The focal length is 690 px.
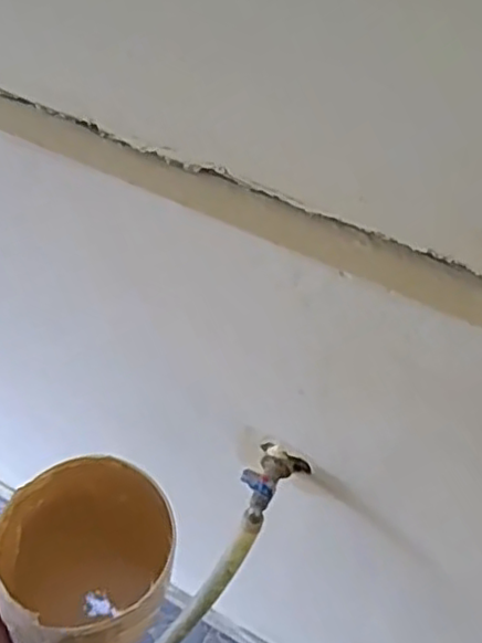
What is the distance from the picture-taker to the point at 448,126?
0.427 meters

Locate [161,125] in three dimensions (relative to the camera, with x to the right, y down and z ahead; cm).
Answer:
(-5.9, -14.7, 50.5)

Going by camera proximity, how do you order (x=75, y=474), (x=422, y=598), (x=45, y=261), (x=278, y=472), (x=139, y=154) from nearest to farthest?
1. (x=75, y=474)
2. (x=139, y=154)
3. (x=278, y=472)
4. (x=422, y=598)
5. (x=45, y=261)

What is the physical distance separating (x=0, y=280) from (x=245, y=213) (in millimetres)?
1140

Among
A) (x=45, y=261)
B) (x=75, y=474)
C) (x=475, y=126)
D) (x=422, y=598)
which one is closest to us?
(x=75, y=474)

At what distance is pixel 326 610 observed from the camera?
1.370 meters

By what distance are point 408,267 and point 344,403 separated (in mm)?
162

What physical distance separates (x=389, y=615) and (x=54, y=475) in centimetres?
112.4

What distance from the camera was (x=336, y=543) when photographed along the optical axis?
4.480ft

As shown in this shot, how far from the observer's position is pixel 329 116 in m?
0.437

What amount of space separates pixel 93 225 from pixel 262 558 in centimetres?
72.3

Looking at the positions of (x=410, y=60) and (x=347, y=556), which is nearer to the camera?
(x=410, y=60)

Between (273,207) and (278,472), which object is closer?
(273,207)

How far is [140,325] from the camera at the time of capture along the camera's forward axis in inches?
59.96

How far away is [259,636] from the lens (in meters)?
1.391

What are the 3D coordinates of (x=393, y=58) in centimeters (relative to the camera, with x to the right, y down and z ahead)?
(9.1, -15.8, 40.1)

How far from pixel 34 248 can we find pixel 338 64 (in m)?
1.141

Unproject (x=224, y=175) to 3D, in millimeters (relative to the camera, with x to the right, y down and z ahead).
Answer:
(-12, -111, 514)

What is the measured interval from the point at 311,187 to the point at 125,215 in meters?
0.927

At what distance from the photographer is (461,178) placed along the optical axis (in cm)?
44.3

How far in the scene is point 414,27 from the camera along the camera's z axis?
386mm

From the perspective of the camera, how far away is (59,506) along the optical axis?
426 millimetres

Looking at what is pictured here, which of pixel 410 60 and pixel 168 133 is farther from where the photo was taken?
pixel 168 133
